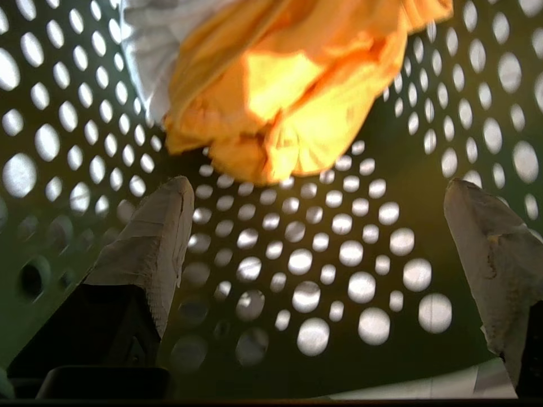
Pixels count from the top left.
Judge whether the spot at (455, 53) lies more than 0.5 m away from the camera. No
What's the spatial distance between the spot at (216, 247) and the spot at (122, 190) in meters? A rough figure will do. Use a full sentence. Between the spot at (216, 247) and the spot at (122, 190), the distance is 0.08 m.
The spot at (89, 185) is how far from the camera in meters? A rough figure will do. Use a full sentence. The depth at the spot at (89, 185) is 0.22 m.
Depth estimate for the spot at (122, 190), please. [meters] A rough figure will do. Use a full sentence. The spot at (122, 190) is at a depth of 0.25 m.
